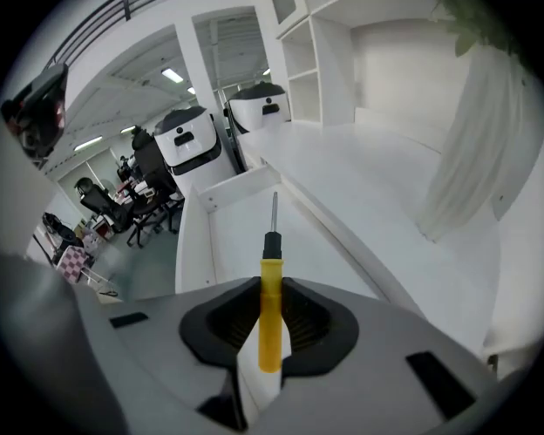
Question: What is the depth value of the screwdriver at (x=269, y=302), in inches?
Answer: 3.8 in

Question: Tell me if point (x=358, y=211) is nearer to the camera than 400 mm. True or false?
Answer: true

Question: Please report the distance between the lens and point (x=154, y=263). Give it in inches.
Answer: 45.9 in

